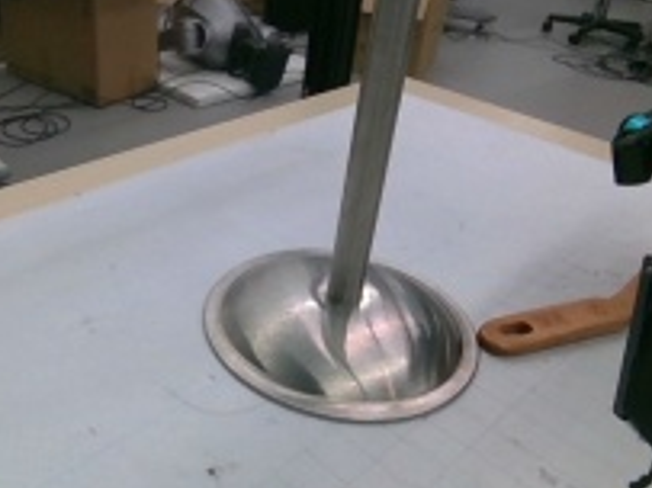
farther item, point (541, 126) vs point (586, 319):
point (541, 126)
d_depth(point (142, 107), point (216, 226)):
71.7in
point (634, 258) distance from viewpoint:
20.5in
